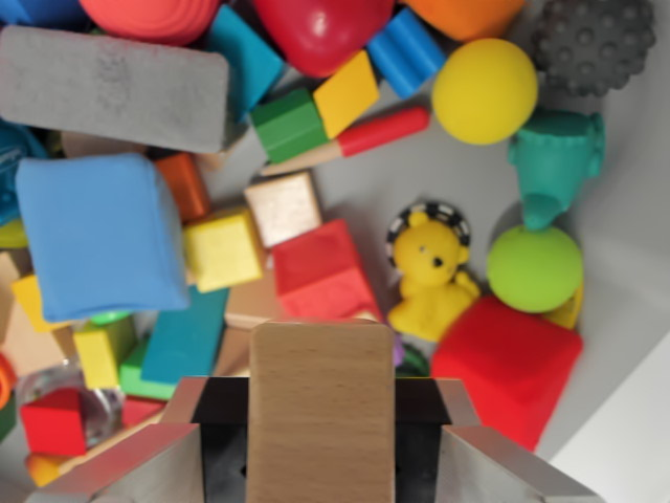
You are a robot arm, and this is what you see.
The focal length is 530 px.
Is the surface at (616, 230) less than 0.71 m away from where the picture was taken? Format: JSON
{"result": true}
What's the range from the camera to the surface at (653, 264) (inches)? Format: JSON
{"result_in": 14.9}
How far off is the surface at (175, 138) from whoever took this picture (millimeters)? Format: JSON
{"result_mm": 287}
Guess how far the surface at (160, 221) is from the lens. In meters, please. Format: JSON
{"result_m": 0.309}
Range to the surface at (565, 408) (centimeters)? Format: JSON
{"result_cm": 38.1}
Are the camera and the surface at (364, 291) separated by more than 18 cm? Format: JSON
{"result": true}
